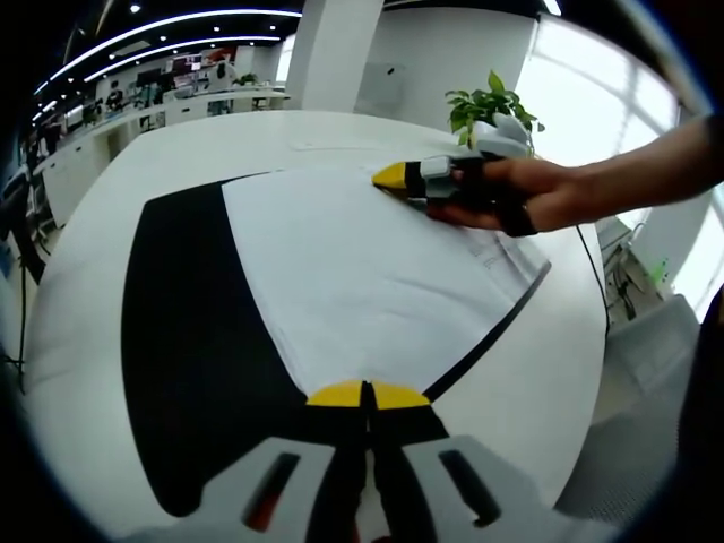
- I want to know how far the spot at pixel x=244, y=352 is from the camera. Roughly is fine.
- 120 mm
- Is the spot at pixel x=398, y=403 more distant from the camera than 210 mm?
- No
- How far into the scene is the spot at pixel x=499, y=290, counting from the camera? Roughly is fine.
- 197 mm
